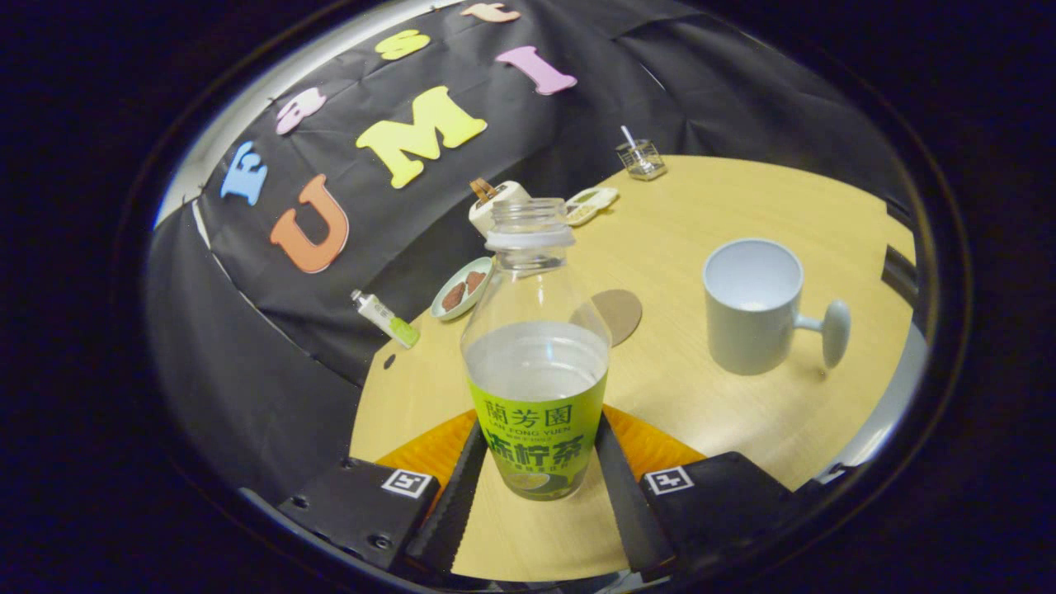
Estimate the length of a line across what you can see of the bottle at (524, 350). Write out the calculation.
Real span ≈ 5.7 cm
Edge pixels: (466, 363), (609, 332)
Span in pixels = √((609 − 466)² + (363 − 332)²) = 146 px
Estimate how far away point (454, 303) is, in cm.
58.9
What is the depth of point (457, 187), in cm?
65.4
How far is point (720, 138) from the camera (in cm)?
61.0
